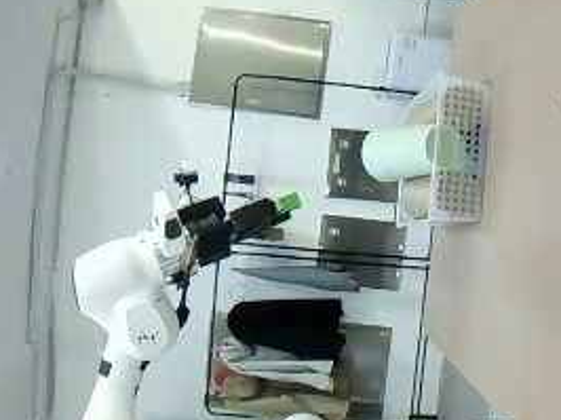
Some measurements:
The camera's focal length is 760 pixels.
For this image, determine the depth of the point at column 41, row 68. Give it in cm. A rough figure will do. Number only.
393
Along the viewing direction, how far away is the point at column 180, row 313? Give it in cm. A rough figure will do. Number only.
110
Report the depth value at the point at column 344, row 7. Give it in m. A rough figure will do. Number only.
4.44
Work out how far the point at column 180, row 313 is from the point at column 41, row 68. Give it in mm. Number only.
3184
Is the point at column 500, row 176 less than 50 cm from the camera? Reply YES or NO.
NO
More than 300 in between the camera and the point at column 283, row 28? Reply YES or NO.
NO
